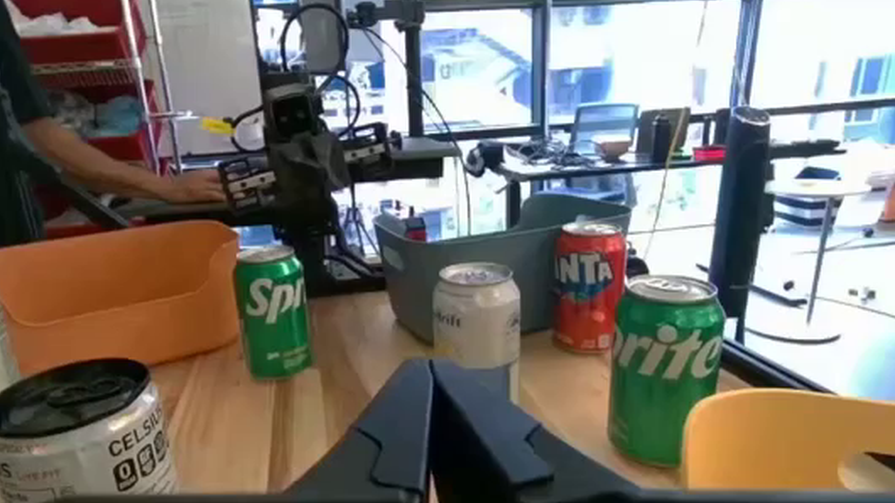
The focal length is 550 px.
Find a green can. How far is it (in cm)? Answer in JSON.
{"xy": [669, 313], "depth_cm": 33.6}
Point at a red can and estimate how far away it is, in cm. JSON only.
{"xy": [591, 248], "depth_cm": 50.4}
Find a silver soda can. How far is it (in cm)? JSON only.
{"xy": [478, 296], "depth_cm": 39.0}
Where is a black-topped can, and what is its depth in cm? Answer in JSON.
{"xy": [76, 443], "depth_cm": 22.6}
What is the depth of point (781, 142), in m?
2.513
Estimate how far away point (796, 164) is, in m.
2.591
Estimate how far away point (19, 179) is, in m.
0.668
